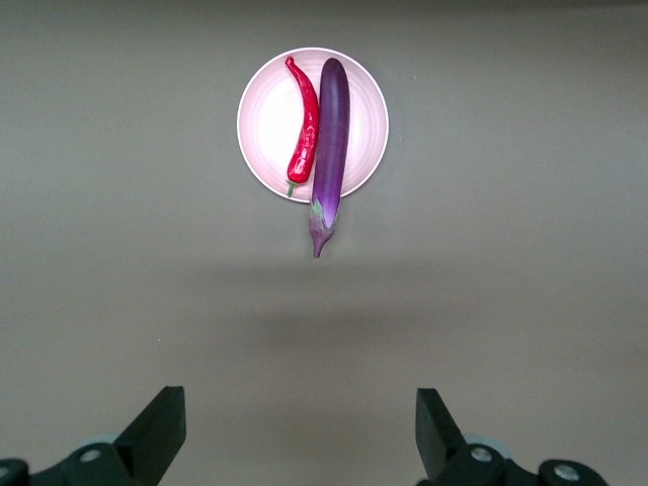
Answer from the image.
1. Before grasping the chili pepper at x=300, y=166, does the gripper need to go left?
Yep.
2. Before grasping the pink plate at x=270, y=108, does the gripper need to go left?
Yep.
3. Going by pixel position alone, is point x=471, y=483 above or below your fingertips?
Point x=471, y=483 appears below the fingertips in the image.
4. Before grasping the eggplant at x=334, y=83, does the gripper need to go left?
Nope.
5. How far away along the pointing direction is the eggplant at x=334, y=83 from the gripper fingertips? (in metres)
Estimated 0.336 metres.
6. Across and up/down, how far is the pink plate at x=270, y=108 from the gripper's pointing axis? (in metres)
Move the gripper 0.066 metres to the left and 0.215 metres up.
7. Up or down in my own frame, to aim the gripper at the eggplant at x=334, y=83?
In the gripper's frame, pointing straight at the eggplant at x=334, y=83 requires the gripper to move up.
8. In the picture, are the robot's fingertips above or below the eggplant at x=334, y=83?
The robot's fingertips appear below the eggplant at x=334, y=83 in the picture.
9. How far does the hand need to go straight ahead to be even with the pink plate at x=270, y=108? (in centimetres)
Approx. 38.0 centimetres.
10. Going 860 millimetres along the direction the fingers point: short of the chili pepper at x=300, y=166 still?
Nope.
